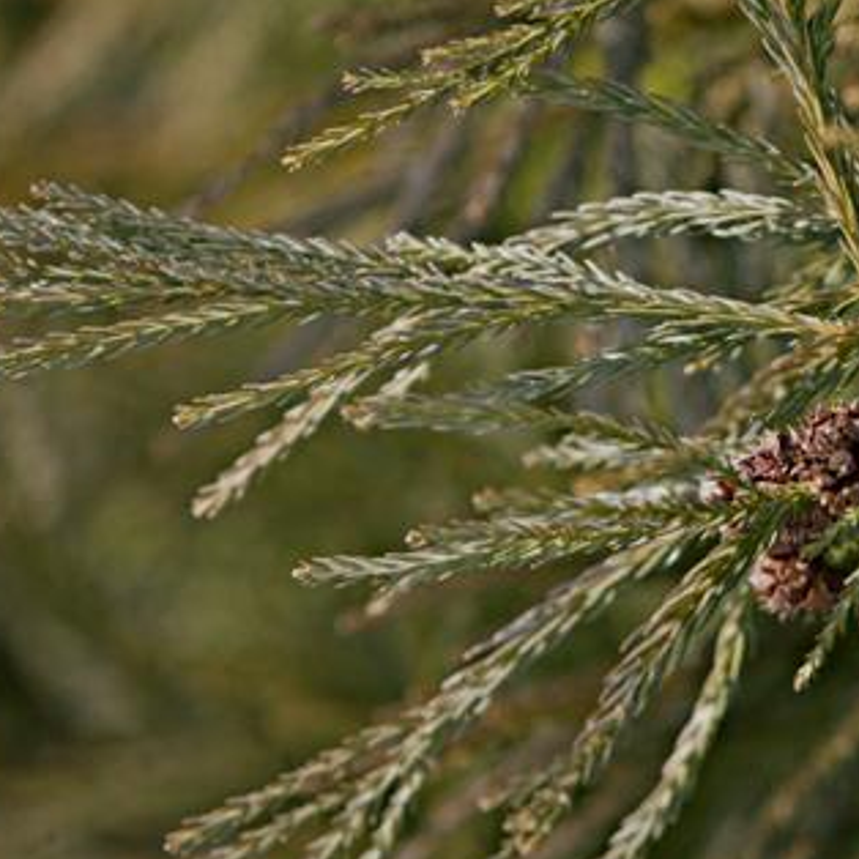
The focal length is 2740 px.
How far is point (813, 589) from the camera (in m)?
0.513
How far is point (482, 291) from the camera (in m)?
0.509
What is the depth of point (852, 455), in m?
0.487
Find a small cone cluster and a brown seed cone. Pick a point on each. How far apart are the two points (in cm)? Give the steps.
Small cone cluster: at (838, 488), depth ≈ 48.7 cm
Brown seed cone: at (846, 455), depth ≈ 48.6 cm
Difference across the image ≈ 0.6 cm
Depth difference = 48.7 − 48.6 = 0.1 cm
Total distance = √(difference across the image² + depth difference²) = √(0.6² + 0.1²) = 0.6 cm
